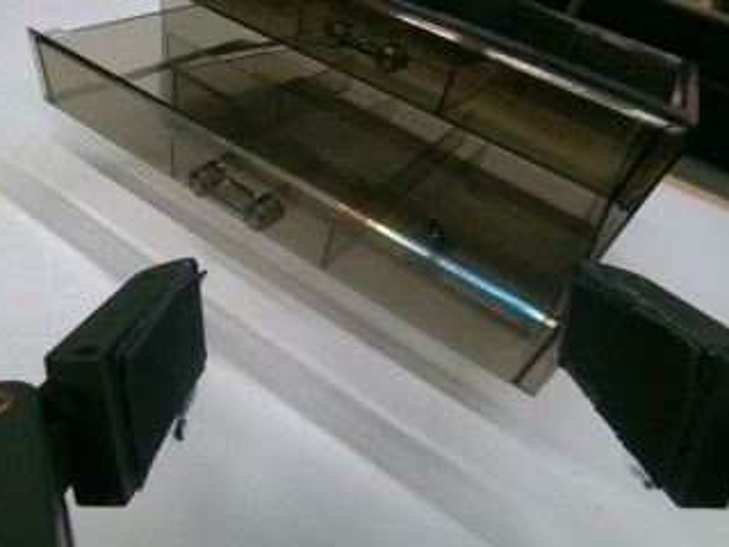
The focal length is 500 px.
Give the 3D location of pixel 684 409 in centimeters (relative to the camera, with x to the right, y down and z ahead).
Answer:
(4.6, 1.9, 7.2)

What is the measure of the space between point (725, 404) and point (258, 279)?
170 millimetres

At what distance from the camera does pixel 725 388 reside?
2.68 inches

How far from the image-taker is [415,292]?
15.3 centimetres

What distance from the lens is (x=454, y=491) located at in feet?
0.535

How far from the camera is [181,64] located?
0.820 ft

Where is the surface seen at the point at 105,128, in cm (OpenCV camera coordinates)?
(-10.5, -5.9, 19.6)

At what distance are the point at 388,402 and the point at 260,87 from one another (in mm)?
161

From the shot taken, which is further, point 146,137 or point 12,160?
point 12,160

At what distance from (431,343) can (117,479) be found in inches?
6.13

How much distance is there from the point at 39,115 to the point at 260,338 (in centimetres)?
18.6

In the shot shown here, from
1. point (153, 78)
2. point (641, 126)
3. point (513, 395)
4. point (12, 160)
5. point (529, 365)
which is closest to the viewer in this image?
point (529, 365)

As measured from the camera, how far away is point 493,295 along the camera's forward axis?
13.8 centimetres

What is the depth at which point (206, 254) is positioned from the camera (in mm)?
212

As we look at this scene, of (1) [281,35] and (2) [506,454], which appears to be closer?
(2) [506,454]

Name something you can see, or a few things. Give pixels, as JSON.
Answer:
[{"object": "small clear handle", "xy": [238, 194]}]

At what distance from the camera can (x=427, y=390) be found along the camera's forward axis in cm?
19.1

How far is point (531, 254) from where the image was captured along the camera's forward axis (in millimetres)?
214
